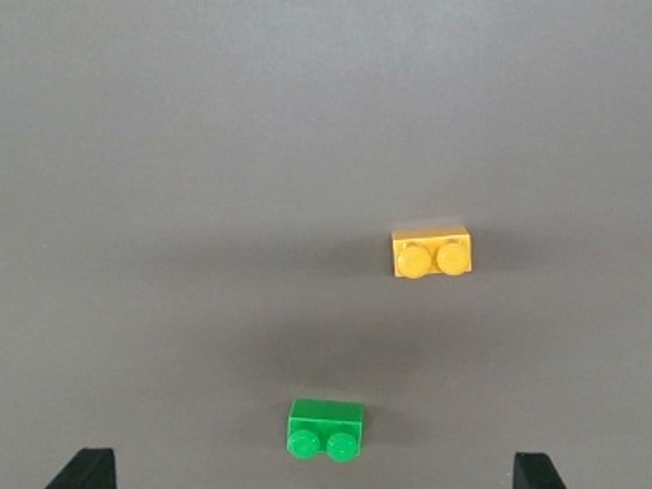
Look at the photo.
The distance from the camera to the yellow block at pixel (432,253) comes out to 21 inches.
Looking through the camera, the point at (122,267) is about 24 inches away.
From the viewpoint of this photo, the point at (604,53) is 21 inches away.
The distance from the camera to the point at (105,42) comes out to 22 inches.
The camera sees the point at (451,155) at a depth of 22 inches.
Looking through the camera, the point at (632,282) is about 23 inches away.
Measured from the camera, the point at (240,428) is 25 inches away.
